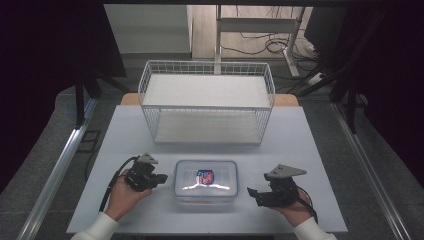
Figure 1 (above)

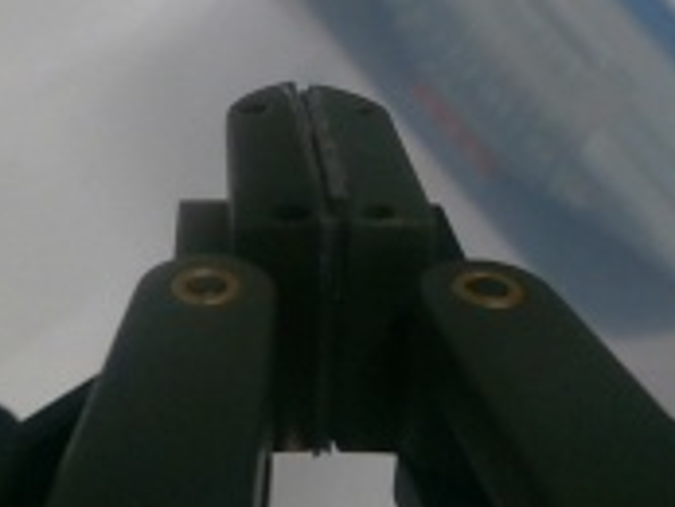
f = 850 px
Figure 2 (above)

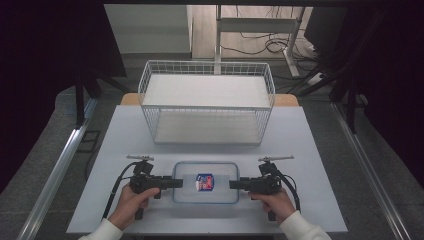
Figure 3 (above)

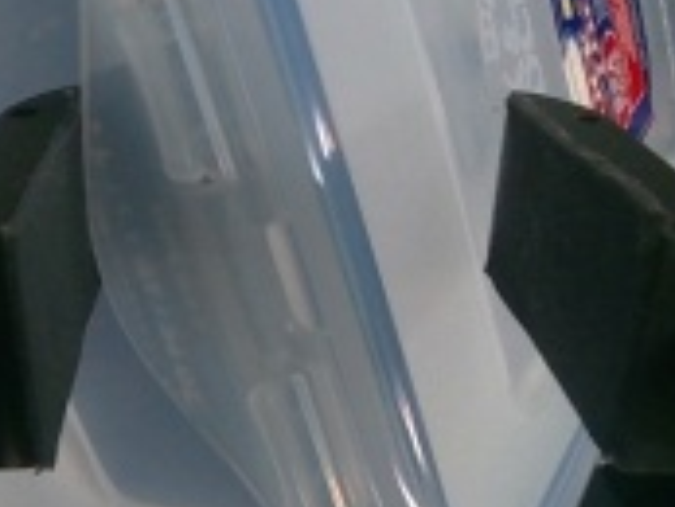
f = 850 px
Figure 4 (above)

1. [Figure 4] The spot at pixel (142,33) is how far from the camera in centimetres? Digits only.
9.2
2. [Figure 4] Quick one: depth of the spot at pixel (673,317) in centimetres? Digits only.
8.2
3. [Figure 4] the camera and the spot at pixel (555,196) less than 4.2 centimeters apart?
Nope.
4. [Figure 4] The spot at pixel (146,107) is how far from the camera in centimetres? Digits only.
9.7
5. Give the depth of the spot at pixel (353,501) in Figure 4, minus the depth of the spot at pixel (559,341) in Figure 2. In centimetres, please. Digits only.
3.3
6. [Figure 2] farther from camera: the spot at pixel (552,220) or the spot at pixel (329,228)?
spot at pixel (552,220)
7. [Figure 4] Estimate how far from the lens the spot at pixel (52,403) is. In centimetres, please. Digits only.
8.2
